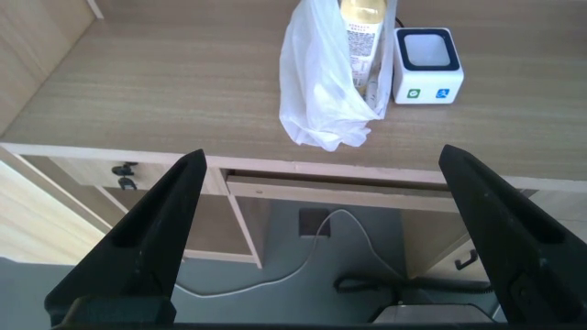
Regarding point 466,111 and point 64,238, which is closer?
point 466,111

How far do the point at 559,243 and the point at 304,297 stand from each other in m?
0.962

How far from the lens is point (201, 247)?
0.943 metres

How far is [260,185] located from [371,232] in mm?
688

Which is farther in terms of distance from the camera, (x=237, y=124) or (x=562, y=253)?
(x=237, y=124)

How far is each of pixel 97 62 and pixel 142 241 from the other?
1.894ft

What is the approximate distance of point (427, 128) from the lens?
1.466ft

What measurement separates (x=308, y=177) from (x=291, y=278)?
59.3 centimetres

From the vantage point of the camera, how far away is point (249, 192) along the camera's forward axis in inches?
20.95

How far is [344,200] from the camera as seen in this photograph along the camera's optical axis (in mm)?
538

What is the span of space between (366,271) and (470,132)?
68.1cm

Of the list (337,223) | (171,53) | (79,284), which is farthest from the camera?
(337,223)

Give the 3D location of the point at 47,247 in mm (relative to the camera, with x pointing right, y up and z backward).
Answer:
(-710, -219, -876)

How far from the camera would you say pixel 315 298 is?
37.72 inches

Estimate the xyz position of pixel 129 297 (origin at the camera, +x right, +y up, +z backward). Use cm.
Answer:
(-3.7, -2.8, -6.8)

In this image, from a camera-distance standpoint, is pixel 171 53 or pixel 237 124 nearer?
pixel 237 124

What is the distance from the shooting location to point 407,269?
99.2 centimetres

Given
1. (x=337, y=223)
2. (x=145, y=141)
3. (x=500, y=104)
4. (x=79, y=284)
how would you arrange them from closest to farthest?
(x=79, y=284)
(x=145, y=141)
(x=500, y=104)
(x=337, y=223)

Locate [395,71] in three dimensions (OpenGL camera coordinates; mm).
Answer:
(155, 151, -456)

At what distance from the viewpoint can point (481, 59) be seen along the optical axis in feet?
1.776

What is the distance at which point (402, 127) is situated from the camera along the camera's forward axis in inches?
17.62

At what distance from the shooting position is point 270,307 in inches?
37.21

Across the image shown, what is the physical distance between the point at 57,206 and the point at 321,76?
58.0 centimetres
